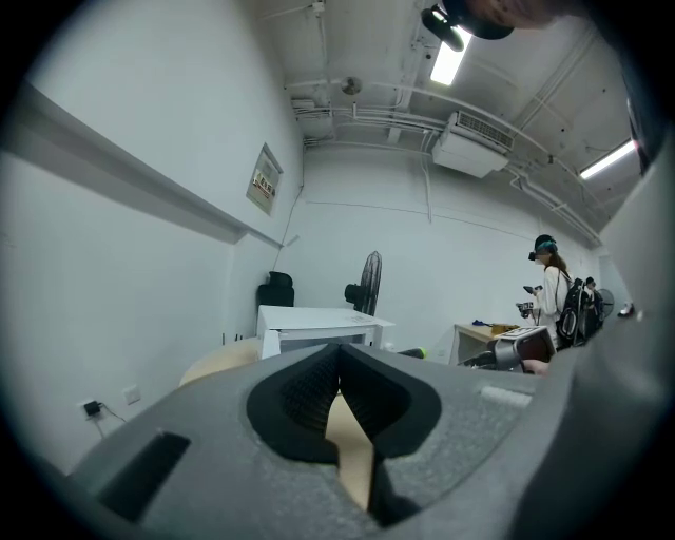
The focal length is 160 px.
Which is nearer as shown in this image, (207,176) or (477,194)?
(207,176)

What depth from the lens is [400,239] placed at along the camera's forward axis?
1874 millimetres

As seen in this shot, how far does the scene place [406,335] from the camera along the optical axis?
174.9 centimetres

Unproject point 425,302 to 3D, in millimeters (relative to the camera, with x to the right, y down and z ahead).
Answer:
(1074, 434, 1776)

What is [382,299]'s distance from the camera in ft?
5.93

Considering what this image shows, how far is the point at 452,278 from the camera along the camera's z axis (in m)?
1.79

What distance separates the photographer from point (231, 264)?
1.19 meters

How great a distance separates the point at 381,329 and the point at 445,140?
7.370ft

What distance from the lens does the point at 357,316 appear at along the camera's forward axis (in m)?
0.62

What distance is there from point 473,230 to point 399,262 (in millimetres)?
1269

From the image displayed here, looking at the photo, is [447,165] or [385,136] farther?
[385,136]

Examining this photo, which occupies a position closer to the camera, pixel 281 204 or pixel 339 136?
pixel 281 204

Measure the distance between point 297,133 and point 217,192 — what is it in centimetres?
153.9

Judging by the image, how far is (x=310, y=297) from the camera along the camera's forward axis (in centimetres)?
185.3

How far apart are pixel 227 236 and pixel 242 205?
0.931 ft

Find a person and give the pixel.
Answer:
(547, 293)

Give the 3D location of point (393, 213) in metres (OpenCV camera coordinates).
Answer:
(0.721, -0.679, 1.916)

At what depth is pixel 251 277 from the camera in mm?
1361
